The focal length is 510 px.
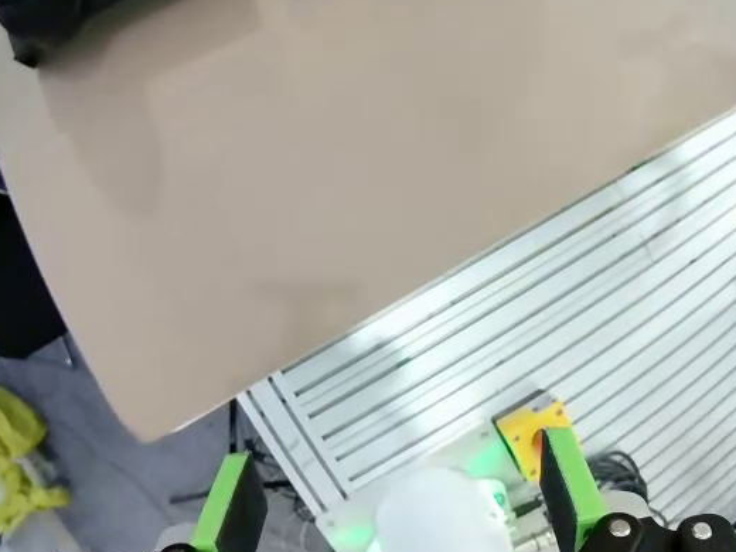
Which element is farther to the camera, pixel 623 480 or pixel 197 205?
pixel 623 480

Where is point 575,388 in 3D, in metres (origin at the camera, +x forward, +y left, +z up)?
(0.593, -0.258, -0.139)

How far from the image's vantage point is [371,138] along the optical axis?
0.43 m

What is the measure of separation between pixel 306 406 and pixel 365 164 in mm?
288

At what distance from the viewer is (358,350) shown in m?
0.57

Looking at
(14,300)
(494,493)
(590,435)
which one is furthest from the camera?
(14,300)

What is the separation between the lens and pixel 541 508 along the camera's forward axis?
542 millimetres

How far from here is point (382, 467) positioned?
0.57 m

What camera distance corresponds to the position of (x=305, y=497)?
1.869ft

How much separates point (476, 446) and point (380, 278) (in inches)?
10.73

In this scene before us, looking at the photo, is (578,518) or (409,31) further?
(409,31)

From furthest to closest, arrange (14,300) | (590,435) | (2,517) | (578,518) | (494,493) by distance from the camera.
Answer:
(2,517), (14,300), (590,435), (494,493), (578,518)

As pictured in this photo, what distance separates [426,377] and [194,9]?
0.46 meters

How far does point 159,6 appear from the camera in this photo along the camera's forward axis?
1.360 feet

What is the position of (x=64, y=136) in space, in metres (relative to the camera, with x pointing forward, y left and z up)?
(0.410, 0.284, 0.133)

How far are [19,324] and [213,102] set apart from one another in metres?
0.77

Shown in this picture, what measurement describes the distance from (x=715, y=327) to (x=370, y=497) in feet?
1.74

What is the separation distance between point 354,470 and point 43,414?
3.965 feet

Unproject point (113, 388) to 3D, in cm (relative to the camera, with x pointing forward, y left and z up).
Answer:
(41.7, 23.1, -9.8)

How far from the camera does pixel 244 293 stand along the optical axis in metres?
0.43

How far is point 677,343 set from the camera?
60.3 cm

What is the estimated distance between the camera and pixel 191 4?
16.43 inches

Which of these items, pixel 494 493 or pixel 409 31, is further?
pixel 494 493
